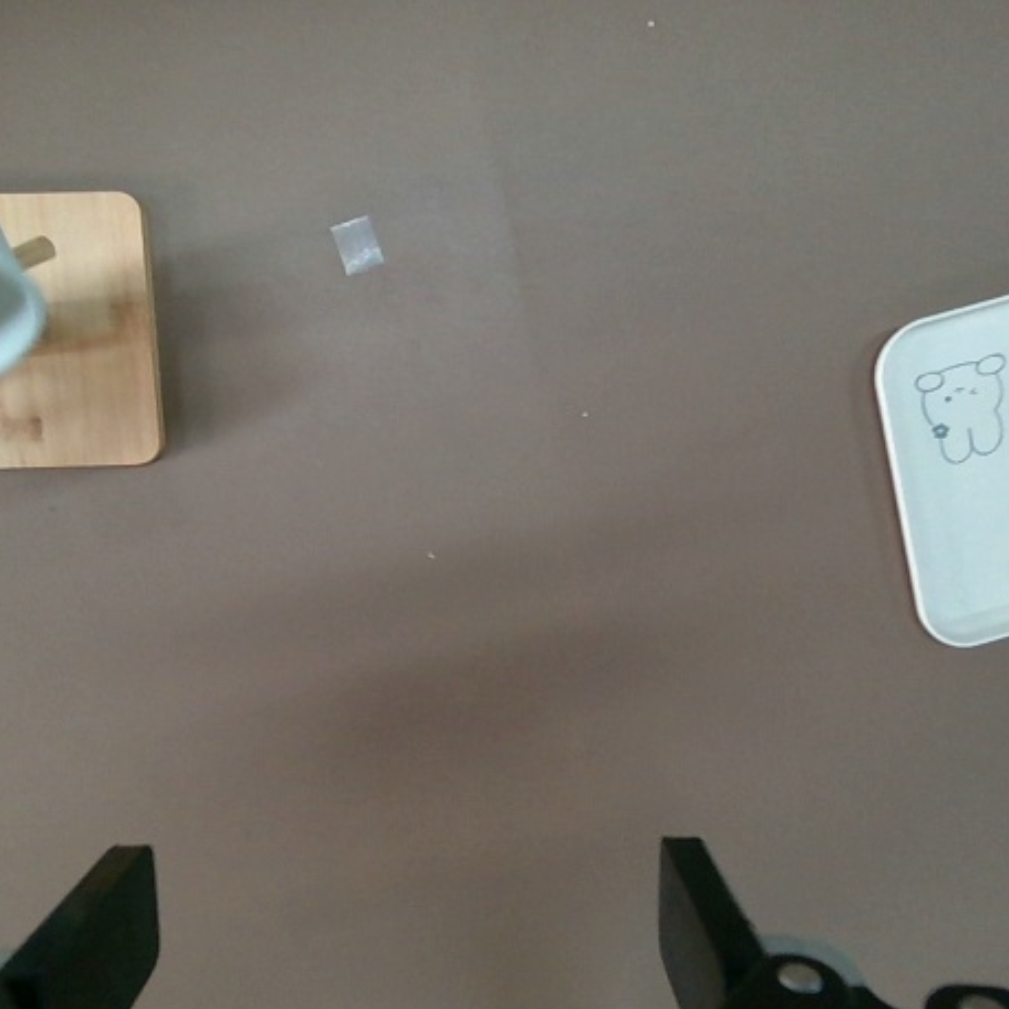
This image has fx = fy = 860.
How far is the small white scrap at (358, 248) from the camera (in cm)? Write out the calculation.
Real size ≈ 3.1 cm
Opposite edges: (349, 220), (366, 270)
Size in the image = √((366 − 349)² + (270 − 220)²) = 53 px
Distance = focal length × real size / size in the image = 860 × 3.1 / 53 = 50.3 cm
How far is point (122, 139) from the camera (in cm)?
49.6
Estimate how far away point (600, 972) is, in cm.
60.0
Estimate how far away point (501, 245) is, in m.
0.517
